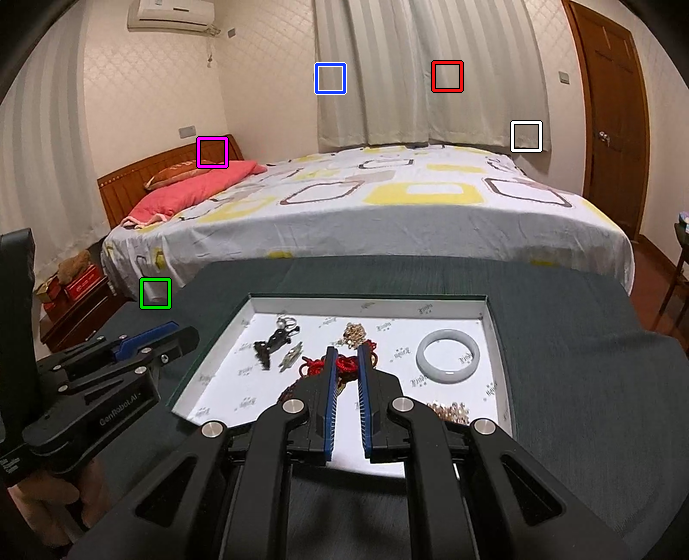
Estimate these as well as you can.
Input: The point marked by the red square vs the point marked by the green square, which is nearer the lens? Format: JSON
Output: {"estimate": "point marked by the green square"}
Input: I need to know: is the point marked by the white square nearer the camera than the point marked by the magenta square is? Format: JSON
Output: {"estimate": true}
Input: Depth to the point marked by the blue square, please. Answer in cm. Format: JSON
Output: {"estimate_cm": 139.2}
